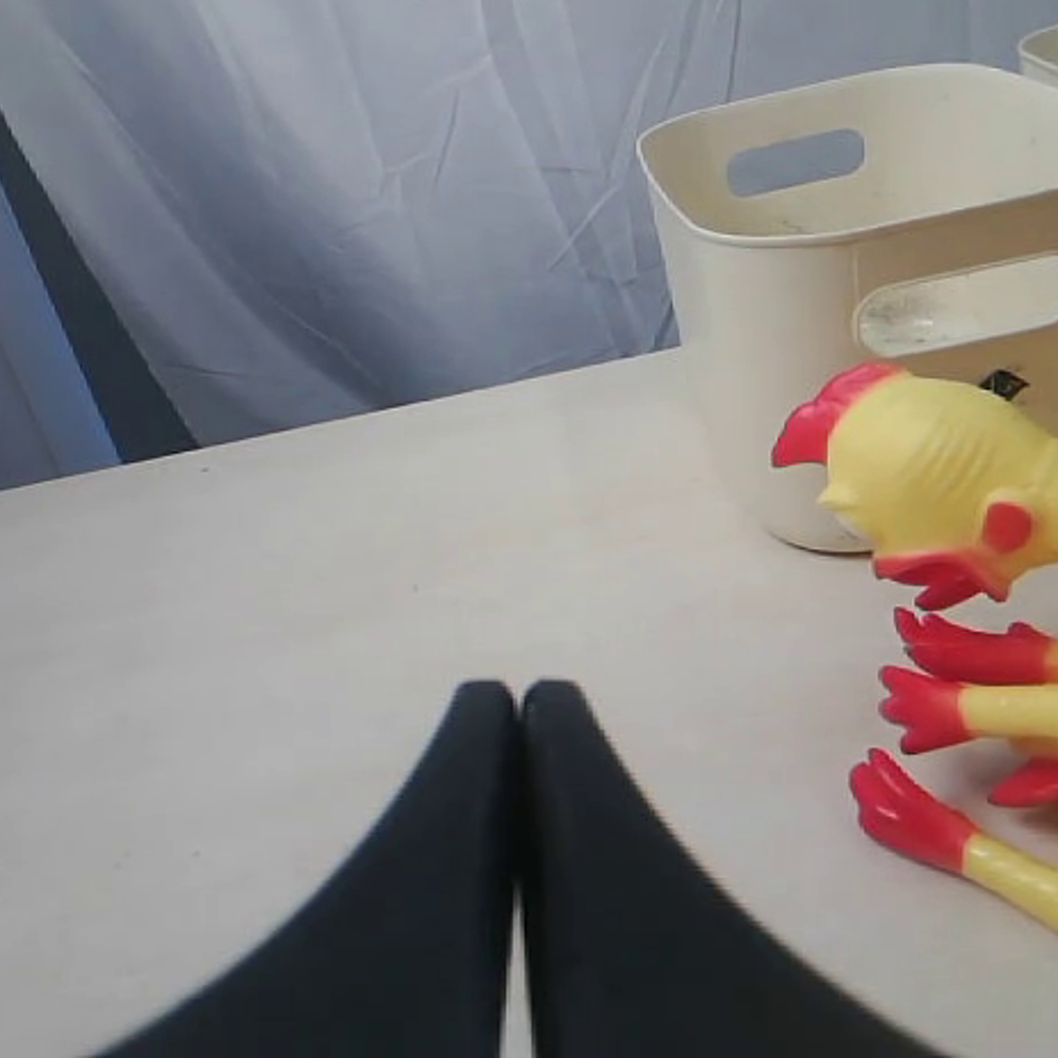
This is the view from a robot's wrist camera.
The red feet at column 901, row 817 is roughly 1.9cm across.
